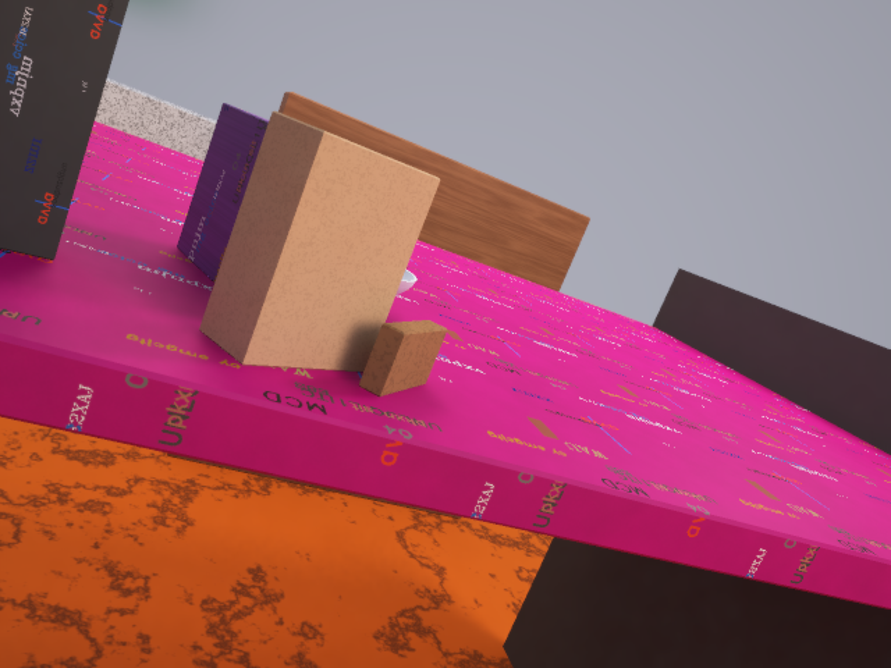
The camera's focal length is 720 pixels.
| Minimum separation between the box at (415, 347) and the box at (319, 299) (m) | 0.009 |
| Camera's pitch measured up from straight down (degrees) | 79 |
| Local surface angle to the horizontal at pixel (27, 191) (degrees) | 90 |
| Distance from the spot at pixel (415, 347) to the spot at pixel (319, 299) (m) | 0.054 |
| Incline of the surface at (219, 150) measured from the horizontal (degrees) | 90 |
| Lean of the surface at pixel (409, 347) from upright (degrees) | 0 |
